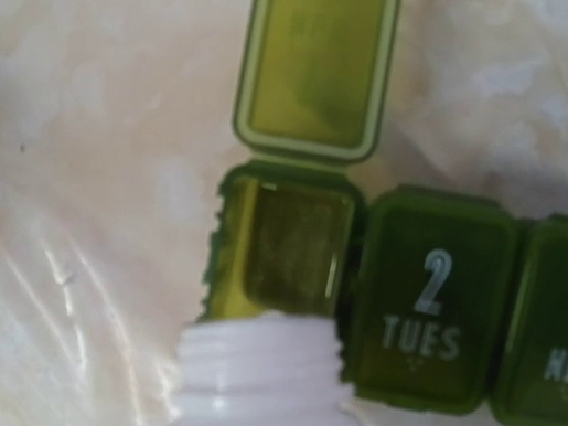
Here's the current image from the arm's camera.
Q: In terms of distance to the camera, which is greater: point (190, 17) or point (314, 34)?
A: point (190, 17)
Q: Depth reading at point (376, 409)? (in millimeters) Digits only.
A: 130
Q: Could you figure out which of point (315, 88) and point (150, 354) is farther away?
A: point (150, 354)
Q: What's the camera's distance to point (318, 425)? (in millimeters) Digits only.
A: 76
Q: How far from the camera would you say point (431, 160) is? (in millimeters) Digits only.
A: 124
